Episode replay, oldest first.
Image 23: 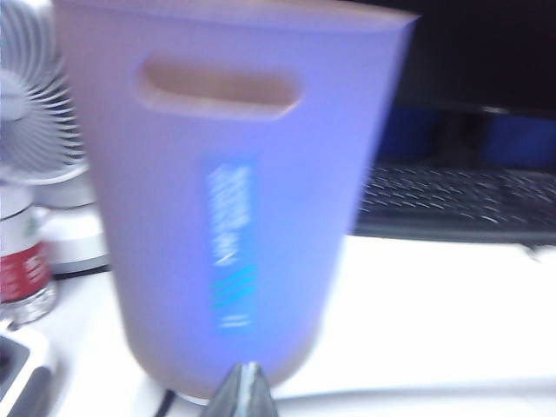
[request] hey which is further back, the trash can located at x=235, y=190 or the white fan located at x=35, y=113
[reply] the white fan
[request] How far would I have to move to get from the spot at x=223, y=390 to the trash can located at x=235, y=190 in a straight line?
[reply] 0.107 m
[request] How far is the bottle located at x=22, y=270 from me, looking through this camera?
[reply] 0.365 m
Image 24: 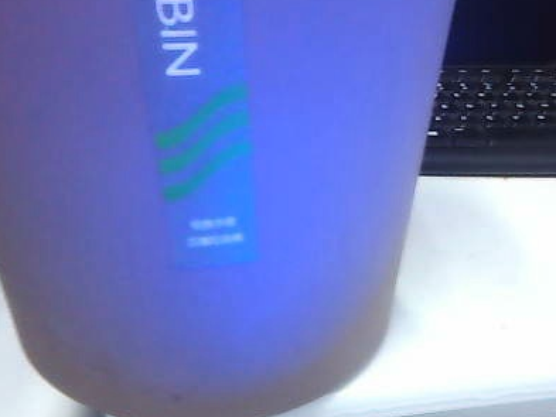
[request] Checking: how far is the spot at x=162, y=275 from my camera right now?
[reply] 0.193 m
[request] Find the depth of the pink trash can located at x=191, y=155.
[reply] 0.174 m
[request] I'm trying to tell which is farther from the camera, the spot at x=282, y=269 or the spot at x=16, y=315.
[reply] the spot at x=16, y=315
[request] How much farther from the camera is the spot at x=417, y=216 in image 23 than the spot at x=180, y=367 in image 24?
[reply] 0.279 m
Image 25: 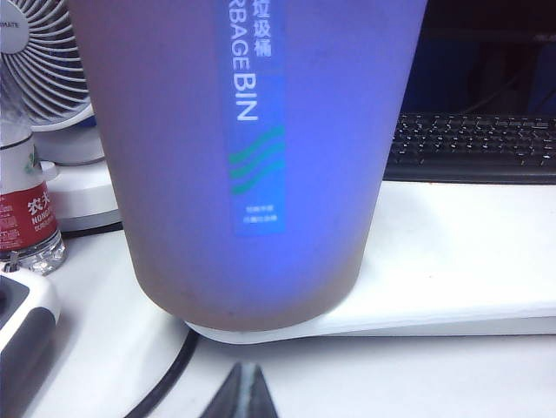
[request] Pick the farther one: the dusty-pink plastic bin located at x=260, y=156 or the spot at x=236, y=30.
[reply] the dusty-pink plastic bin located at x=260, y=156
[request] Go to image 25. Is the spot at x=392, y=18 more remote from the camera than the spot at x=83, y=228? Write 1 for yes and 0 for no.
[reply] 0
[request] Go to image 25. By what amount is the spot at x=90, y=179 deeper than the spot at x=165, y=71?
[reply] 0.259 m
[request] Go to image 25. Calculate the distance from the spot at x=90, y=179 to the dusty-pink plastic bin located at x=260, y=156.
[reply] 0.311 m
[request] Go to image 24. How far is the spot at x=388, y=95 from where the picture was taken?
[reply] 0.191 m
